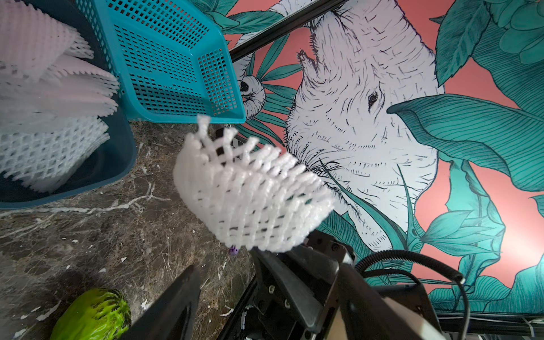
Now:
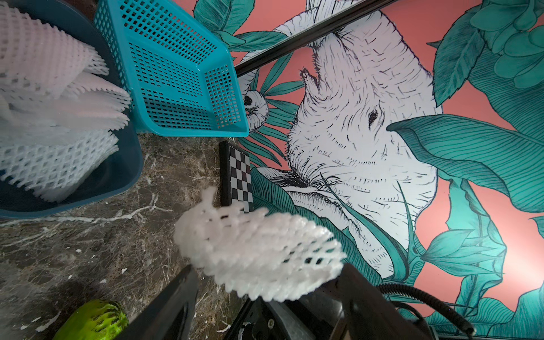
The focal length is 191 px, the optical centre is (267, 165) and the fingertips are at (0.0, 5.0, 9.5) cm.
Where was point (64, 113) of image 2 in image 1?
[45, 97]
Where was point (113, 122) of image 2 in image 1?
[100, 107]
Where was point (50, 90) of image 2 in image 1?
[28, 73]
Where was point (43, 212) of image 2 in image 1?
[34, 202]
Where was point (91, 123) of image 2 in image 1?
[76, 109]
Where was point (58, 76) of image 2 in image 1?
[36, 58]
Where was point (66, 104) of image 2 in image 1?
[48, 88]
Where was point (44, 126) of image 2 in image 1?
[26, 113]
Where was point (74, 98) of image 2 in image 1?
[56, 82]
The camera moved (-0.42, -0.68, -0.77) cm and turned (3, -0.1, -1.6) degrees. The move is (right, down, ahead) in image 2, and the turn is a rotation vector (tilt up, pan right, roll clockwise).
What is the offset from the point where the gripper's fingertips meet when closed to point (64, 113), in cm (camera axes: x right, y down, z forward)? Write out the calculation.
Same point in image 1: (45, 97)
Lens distortion: small
Corrected for the turn = (45, 97) rotated by (-3, 0.1, 1.6) degrees = (52, 102)
Parallax in x = 52 - 64 = -12 px
Pixels from centre = 52 - 267 = -215 px
Depth = (focal length · move right - pixels from centre · move ahead) / parallax = (191 · (-0.42) - (-215) · (-0.77)) / (-12) = (-80.22 - 165.55) / (-12) = -245.77 / (-12) = 20.5 cm
Right of the camera ≈ -21.9 cm
Down from the camera ≈ -5.2 cm
From the fingertips = (right, down, depth) - fingertips = (-21.9, -5.2, 20.5) - (0.0, 5.0, 9.5) = (-21.9, -10.2, 11.0) cm
If I closed now, would that point be between the fingertips? no
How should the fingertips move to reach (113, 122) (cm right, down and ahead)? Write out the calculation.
Same point in image 1: (100, 107)
Lens distortion: small
Corrected for the turn = (100, 107) rotated by (-3, 0.1, 1.6) degrees = (105, 113)
Parallax in y = 113 - 122 = -9 px, too small to triangulate
Estimated depth ≈ 24.0 cm
Right of the camera ≈ -19.4 cm
Down from the camera ≈ -5.0 cm
From the fingertips = (right, down, depth) - fingertips = (-19.4, -5.0, 24.0) - (0.0, 5.0, 9.5) = (-19.4, -10.0, 14.5) cm
If I closed now, would that point be between the fingertips? no
